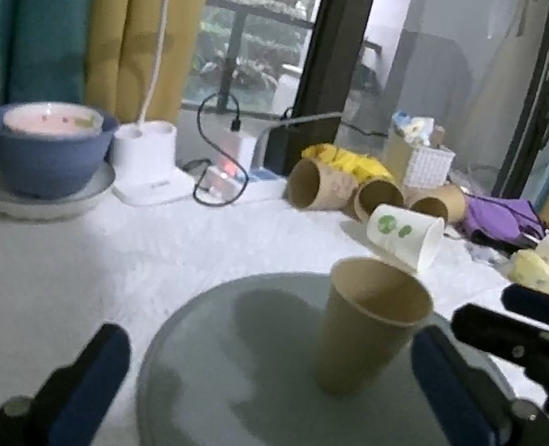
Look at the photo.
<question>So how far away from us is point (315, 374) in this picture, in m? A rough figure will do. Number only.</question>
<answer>0.26</answer>
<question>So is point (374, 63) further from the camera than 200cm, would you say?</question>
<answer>No.</answer>
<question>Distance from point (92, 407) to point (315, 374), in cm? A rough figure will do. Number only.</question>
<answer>20</answer>
